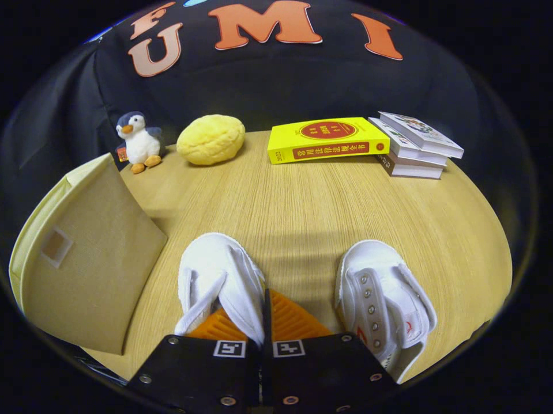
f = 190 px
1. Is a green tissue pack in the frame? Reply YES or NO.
NO
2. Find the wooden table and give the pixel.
(299, 207)
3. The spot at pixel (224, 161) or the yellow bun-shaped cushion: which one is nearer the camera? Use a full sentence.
Of the spot at pixel (224, 161) and the yellow bun-shaped cushion, the lower depth value goes to the yellow bun-shaped cushion.
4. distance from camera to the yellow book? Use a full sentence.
From where the picture was taken, the yellow book is about 36.3 centimeters away.
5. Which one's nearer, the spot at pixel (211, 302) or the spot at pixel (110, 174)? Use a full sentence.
Comparing how far the spot at pixel (211, 302) and the spot at pixel (110, 174) are from the camera, the nearer is the spot at pixel (211, 302).
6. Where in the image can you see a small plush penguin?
(138, 143)
